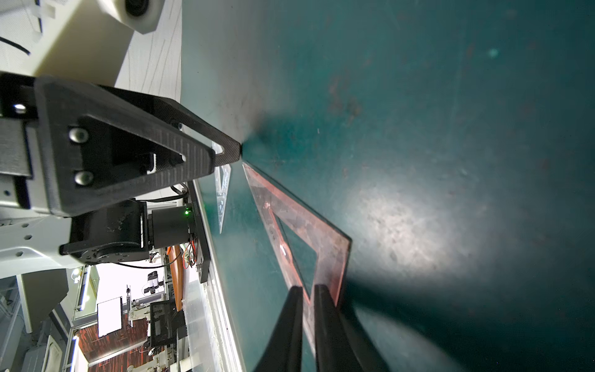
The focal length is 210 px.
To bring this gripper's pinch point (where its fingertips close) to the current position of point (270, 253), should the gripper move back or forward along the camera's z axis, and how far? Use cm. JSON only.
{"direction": "forward", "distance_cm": 4.8}

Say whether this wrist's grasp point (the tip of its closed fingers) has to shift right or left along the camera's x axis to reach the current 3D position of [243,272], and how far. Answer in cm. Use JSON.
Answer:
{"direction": "left", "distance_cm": 5.6}

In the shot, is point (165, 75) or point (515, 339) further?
point (165, 75)

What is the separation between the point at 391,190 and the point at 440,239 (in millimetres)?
20

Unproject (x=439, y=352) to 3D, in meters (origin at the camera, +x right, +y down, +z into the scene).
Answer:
(0.041, 0.048, 0.062)

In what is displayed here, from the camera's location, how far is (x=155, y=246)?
0.336m

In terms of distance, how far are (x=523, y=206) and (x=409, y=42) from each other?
5.2 centimetres

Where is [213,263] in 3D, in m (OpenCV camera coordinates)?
(-0.125, 0.107, 0.293)

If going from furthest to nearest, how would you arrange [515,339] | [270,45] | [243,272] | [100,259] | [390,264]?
[100,259] → [243,272] → [270,45] → [390,264] → [515,339]

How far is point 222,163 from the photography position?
17.5 centimetres

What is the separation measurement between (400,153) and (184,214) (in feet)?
1.250

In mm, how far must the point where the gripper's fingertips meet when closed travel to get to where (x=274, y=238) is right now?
49

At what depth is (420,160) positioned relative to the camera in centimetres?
6.4

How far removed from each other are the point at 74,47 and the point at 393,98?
0.547 ft

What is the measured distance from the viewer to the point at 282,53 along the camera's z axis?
120mm

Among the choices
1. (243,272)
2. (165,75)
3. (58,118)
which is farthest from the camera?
(165,75)

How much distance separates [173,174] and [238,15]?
0.429ft

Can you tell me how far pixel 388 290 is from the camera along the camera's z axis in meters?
0.075

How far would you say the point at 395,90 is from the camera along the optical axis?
2.71 inches

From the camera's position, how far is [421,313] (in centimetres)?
6.6

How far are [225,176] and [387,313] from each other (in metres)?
0.191

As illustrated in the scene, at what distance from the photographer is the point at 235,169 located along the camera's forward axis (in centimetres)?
19.4

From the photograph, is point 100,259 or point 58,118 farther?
point 100,259

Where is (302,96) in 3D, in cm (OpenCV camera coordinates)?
(0.1, -4.1, 10.7)

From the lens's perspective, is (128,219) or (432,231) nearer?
(432,231)

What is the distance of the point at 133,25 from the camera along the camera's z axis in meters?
0.119

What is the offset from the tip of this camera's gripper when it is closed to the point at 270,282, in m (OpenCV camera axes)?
(-0.023, 0.016, 0.053)
